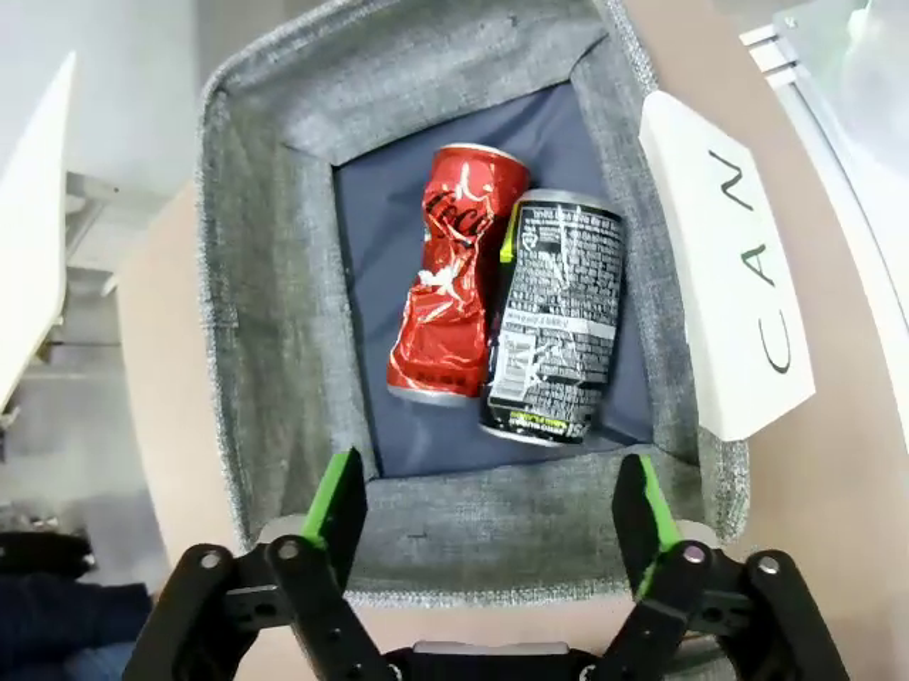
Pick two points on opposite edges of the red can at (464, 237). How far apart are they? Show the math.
Actual size ≈ 12.3 cm
Opposite edges: (428, 401), (485, 147)
Apparent size = √((485 - 428)² + (401 - 147)²) = 260 px
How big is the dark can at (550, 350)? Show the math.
Actual size ≈ 11.4 cm
Opposite edges: (539, 443), (570, 193)
Apparent size = √((570 - 539)² + (443 - 193)²) = 252 px
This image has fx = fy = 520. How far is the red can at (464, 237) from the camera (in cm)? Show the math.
Depth = focal length · actual size / apparent size = 520 · 12.3 / 260 = 24.6 cm
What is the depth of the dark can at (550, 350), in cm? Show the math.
Depth = focal length · actual size / apparent size = 520 · 11.4 / 252 = 23.5 cm
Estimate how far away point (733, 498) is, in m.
0.153
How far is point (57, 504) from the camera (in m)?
1.850
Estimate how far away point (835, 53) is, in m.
0.273
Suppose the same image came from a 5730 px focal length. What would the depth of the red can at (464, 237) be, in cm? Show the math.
Depth = focal length · actual size / apparent size = 5730 · 12.3 / 260 = 271.1 cm
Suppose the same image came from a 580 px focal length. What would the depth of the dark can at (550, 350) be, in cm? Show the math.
Depth = focal length · actual size / apparent size = 580 · 11.4 / 252 = 26.2 cm
